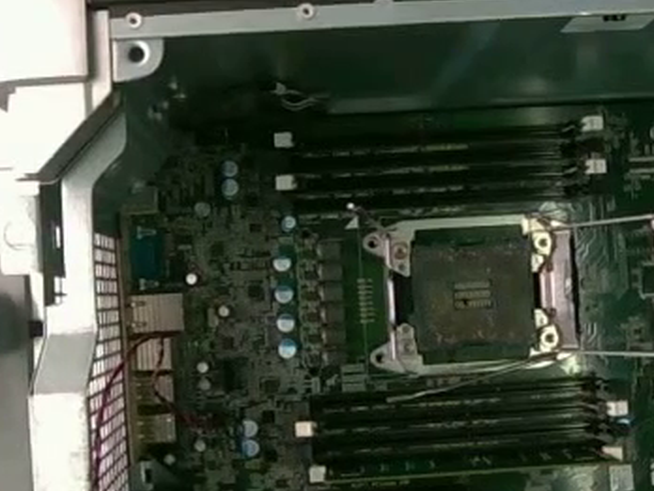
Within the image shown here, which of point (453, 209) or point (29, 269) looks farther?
point (453, 209)

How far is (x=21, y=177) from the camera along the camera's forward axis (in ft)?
0.716

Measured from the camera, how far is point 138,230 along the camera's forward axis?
351 mm

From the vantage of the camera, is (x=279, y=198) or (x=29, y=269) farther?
(x=279, y=198)

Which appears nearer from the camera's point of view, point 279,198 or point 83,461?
point 83,461

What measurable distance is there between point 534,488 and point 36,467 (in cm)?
24.8

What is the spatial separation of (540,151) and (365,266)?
0.102 m

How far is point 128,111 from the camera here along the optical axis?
0.233 meters

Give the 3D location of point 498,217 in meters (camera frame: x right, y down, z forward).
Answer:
(0.083, -0.013, 0.367)

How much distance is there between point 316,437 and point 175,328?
85mm

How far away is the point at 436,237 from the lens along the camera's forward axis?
0.365 meters

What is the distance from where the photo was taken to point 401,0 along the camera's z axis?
220 mm

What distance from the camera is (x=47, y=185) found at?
225 mm

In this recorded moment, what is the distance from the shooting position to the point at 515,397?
0.362 meters

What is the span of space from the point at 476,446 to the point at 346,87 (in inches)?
7.09

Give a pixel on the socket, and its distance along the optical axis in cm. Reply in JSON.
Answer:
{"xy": [465, 292], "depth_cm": 36.5}

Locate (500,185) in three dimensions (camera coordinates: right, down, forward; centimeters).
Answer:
(8.5, -2.9, 36.9)

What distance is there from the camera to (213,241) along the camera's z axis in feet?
1.183
